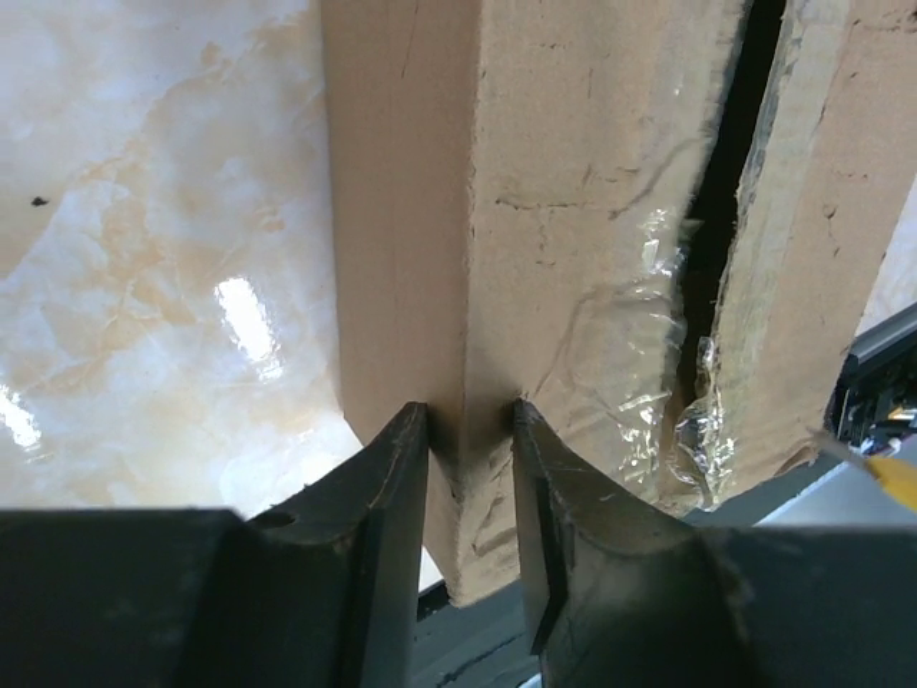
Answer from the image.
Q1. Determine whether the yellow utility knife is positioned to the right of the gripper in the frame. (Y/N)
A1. Y

